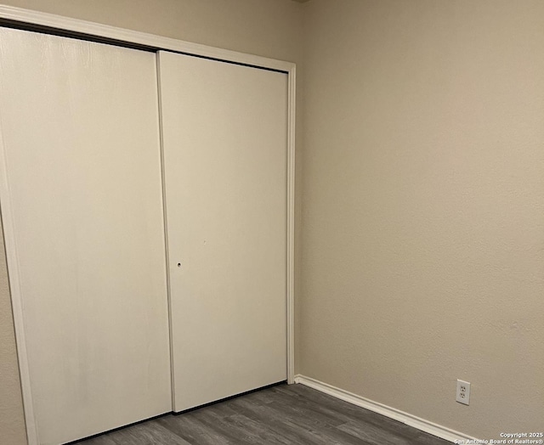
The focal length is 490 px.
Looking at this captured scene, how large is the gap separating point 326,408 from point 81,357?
138cm

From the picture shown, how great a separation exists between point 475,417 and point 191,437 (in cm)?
140

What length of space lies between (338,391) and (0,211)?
82.8 inches

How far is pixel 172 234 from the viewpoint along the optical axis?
103 inches

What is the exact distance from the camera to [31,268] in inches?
88.1

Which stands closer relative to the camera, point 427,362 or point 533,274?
point 533,274

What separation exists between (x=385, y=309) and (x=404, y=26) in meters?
1.50

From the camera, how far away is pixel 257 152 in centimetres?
292

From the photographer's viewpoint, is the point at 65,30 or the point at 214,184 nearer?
the point at 65,30

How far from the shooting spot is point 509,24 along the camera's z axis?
7.01ft

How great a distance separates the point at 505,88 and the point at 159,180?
1.72 metres

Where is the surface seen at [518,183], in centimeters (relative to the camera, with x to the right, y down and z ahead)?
(108, -17, 216)

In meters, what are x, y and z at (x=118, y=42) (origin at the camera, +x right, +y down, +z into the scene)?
(-0.75, -0.88, 2.39)

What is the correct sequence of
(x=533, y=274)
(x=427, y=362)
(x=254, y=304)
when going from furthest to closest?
(x=254, y=304)
(x=427, y=362)
(x=533, y=274)

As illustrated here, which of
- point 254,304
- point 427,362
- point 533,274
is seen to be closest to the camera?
point 533,274

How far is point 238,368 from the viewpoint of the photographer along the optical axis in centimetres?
297

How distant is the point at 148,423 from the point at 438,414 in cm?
152

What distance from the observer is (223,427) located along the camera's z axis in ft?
8.55

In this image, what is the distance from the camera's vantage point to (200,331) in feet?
9.11

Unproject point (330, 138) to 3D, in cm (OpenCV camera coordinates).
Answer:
(35, -50, 293)

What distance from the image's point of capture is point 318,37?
2967 mm

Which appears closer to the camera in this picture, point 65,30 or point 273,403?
point 65,30

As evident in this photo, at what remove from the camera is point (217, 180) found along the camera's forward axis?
109 inches
